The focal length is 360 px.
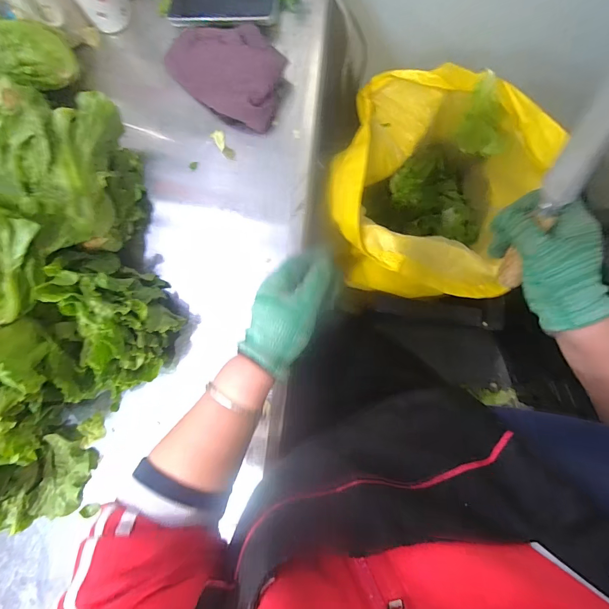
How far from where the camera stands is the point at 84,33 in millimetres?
537

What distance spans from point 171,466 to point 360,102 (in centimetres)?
60.2

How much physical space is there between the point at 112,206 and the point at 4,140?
122 millimetres

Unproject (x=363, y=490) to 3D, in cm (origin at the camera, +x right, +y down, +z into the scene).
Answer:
(3.8, 12.1, 23.4)

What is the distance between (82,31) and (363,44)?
0.481m

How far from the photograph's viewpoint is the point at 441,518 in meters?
0.210

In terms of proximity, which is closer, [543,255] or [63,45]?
[543,255]

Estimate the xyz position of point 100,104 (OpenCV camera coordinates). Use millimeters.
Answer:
(-255, -250, 450)

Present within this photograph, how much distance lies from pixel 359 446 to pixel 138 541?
0.176 meters

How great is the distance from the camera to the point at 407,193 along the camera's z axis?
80.2 centimetres

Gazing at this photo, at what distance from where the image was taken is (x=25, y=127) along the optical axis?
0.403m

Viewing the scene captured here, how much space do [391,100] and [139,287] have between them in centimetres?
50.4

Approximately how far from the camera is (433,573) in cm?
18.7

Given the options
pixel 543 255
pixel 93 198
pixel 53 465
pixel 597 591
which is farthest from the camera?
pixel 53 465

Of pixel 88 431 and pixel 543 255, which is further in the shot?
pixel 88 431

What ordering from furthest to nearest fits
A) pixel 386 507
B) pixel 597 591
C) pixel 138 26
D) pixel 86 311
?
pixel 138 26
pixel 86 311
pixel 386 507
pixel 597 591

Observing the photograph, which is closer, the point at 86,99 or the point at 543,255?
the point at 543,255

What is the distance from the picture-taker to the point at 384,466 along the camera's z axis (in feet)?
0.813

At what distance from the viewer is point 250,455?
0.466m

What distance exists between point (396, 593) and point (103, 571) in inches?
7.73

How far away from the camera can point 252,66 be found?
1.595 feet

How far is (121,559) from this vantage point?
25.2 cm

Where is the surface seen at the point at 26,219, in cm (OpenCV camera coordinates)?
(-28.0, -8.5, 36.2)
